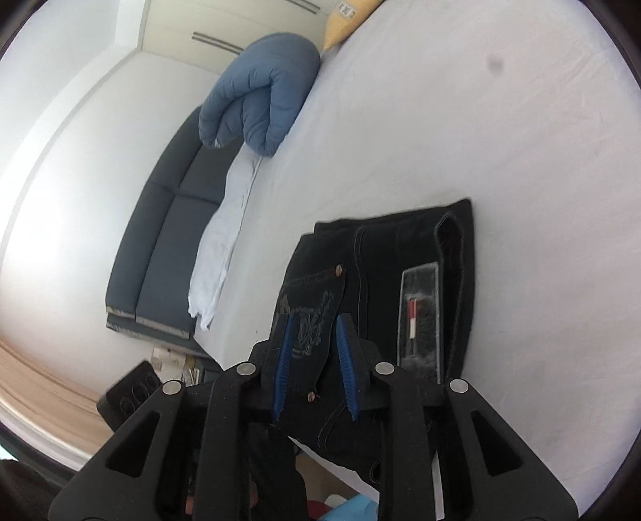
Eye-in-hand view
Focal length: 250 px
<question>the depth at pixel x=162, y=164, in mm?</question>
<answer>Depth: 1510 millimetres.</answer>
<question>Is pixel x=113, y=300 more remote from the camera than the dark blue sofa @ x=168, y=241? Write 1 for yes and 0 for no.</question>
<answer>0</answer>
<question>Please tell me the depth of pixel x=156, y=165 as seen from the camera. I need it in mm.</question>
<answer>Close to 1497 millimetres.</answer>
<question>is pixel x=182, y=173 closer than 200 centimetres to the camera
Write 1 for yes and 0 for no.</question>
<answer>1</answer>
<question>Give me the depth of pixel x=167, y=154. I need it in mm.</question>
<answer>The depth is 1537 millimetres.</answer>
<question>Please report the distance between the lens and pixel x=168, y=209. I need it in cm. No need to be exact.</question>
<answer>About 150 centimetres from the camera.</answer>
